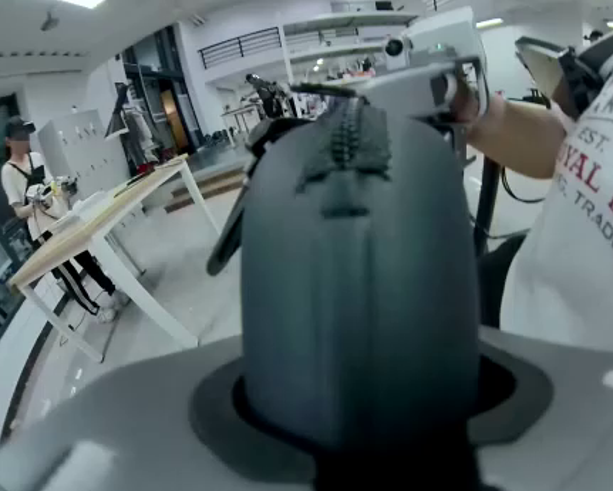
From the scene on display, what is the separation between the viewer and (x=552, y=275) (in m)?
0.133

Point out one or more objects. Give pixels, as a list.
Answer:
- dark grey case (350,279)

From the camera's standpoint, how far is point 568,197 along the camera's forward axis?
103 millimetres

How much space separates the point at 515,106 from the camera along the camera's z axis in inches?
5.75

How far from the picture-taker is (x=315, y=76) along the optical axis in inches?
178.42

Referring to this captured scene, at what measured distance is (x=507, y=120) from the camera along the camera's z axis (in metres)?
0.153

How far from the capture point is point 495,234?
0.995 meters
